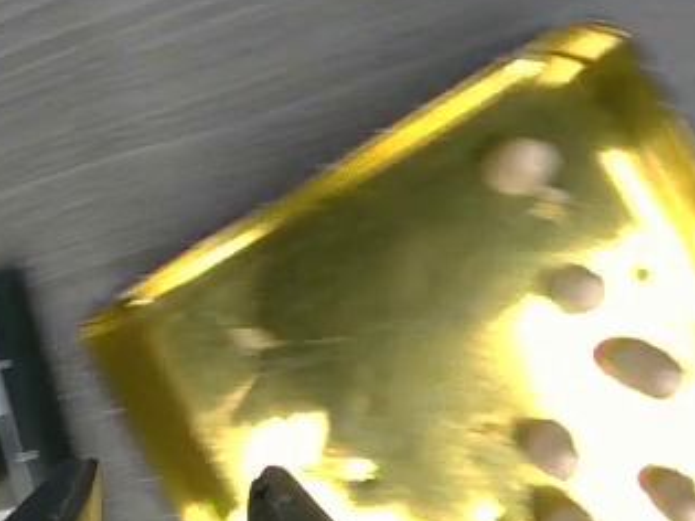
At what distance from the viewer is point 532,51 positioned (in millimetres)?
264

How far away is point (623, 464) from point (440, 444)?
0.057 metres

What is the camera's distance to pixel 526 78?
0.309 metres

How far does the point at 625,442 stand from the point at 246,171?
5.81 inches

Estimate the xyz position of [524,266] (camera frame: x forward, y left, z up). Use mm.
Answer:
(311, -53, -3)

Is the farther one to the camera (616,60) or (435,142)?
(435,142)

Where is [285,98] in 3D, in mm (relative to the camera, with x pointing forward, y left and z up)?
(314, 21, 51)

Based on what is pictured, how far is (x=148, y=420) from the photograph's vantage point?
28.2 centimetres

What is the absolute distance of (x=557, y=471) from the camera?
0.308 metres

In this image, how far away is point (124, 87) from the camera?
0.314m

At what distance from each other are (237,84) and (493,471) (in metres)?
0.149

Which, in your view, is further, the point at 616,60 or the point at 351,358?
the point at 351,358

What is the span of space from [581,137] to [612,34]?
0.054m

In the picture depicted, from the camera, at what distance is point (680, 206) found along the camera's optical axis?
0.305 metres

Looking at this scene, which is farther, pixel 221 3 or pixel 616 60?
pixel 221 3

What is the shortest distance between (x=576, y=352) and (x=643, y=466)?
0.042 metres

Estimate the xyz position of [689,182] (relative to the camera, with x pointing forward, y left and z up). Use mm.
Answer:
(276, -89, 20)

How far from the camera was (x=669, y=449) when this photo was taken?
313 millimetres

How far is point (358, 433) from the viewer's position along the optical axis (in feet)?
1.022

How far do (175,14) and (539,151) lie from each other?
123mm

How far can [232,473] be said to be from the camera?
31.1 cm
